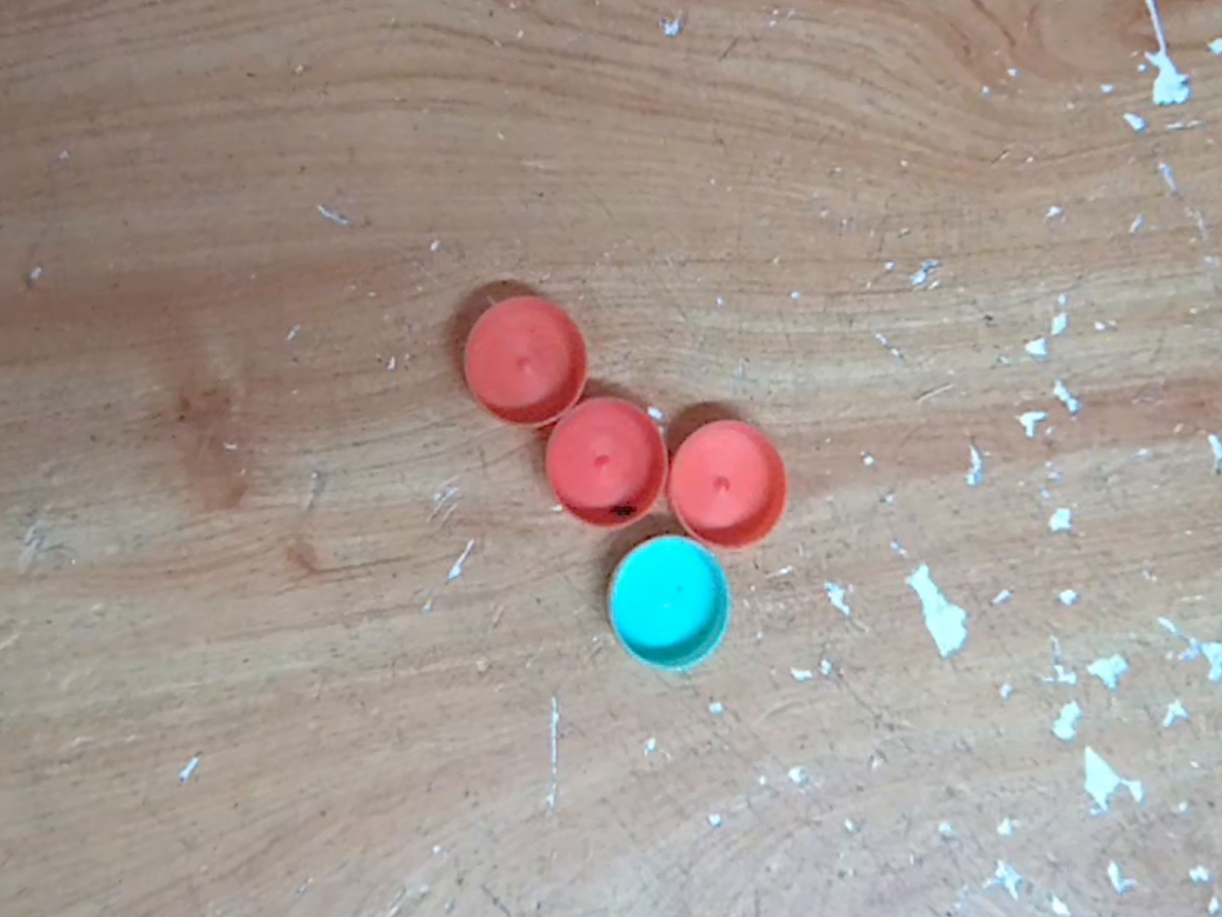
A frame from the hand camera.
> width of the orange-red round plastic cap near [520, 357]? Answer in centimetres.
2.7cm.
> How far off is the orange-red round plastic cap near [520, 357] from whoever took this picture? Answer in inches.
9.6in.
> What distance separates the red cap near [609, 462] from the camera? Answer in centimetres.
24.6cm.
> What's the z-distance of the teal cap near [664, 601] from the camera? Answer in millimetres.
245mm.
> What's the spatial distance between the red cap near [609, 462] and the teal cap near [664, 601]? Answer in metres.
0.031m.
